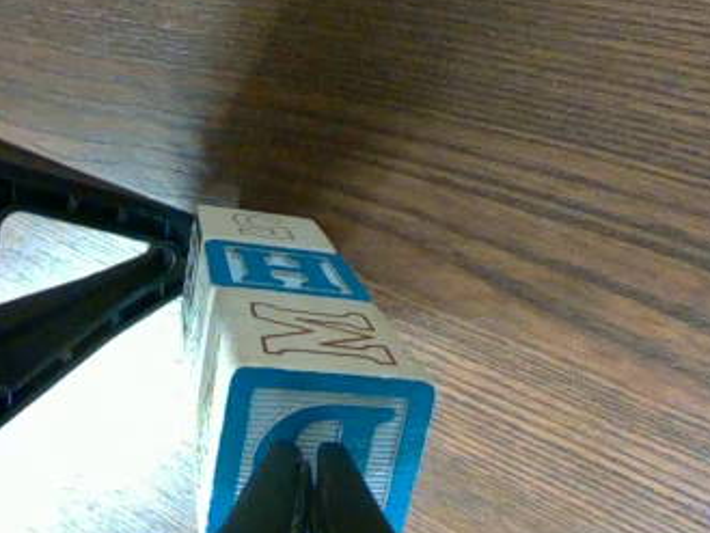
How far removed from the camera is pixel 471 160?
0.162 metres

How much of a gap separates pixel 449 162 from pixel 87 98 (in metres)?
0.118

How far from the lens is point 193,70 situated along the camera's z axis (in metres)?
0.191

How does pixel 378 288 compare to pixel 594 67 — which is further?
pixel 378 288

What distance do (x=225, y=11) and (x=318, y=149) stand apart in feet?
0.153

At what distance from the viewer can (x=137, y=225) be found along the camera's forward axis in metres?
0.162

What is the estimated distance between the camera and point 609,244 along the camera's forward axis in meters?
0.152

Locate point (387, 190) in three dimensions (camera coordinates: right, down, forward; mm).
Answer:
(8, -19, 172)

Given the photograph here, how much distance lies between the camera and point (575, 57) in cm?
14.8

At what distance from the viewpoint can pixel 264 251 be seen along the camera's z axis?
0.465 feet

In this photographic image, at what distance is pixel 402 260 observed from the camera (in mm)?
174

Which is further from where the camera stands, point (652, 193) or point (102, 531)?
point (102, 531)

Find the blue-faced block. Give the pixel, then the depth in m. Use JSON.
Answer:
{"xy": [313, 415], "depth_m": 0.096}

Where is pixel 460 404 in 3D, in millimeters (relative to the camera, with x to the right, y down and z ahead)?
(25, 33, 174)

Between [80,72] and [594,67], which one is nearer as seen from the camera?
[594,67]

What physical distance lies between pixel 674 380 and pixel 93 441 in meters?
0.179

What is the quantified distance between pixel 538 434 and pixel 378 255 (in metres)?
0.056

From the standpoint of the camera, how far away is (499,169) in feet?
0.522
